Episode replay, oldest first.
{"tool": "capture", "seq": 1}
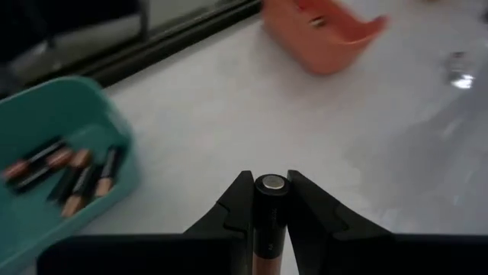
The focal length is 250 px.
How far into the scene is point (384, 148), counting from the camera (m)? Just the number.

0.278

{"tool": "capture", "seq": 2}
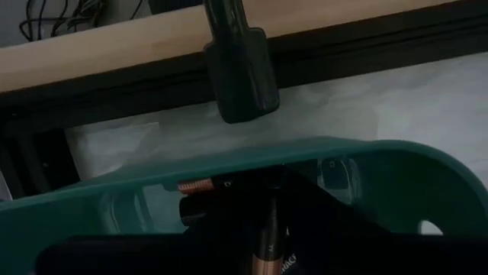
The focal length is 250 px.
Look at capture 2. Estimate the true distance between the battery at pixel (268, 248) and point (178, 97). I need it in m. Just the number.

0.069

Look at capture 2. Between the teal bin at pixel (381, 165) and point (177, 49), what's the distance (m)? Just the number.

0.100

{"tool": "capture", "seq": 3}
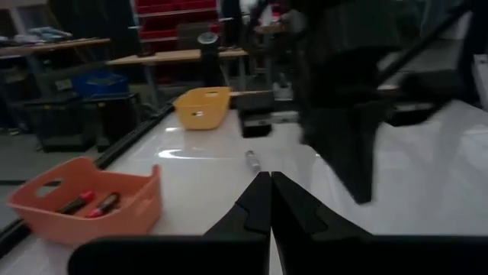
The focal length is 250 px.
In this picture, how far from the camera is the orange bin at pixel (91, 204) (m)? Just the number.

0.332

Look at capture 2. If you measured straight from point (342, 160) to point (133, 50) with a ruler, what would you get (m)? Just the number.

0.108

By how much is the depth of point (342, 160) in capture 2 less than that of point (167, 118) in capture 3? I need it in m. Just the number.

0.521

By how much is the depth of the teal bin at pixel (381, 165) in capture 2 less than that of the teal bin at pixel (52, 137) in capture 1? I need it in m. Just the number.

0.129

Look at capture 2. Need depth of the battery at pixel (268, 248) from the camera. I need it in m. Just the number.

0.094

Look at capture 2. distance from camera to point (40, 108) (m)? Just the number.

0.104

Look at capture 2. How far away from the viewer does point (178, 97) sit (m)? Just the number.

0.102

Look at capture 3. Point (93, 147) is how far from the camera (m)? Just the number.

2.528

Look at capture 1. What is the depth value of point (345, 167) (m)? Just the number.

0.260

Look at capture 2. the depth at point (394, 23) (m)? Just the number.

0.092

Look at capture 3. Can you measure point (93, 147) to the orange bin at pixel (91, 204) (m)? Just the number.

2.584

